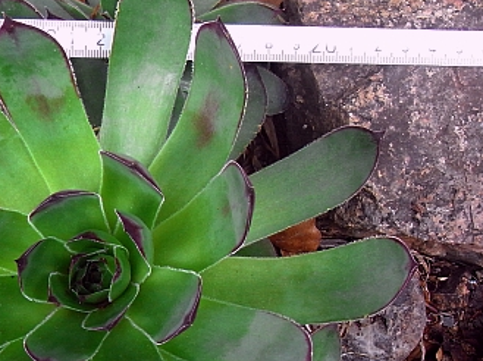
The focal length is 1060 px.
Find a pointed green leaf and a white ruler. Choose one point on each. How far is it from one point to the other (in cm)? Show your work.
Pointed green leaf: at (314, 281), depth ≈ 33.3 cm
White ruler: at (100, 38), depth ≈ 42.7 cm
Offset in the image plane ≈ 11.8 cm
Depth offset = 42.7 − 33.3 = 9.4 cm
Straight-line distance = √(offset in the image plane² + depth offset²) = √(11.8² + 9.4²) = 15.1 cm
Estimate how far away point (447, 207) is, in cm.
41.9
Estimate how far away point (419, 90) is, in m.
0.43
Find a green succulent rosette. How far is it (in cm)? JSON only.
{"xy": [90, 270], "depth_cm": 32.5}
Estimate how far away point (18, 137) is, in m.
0.34
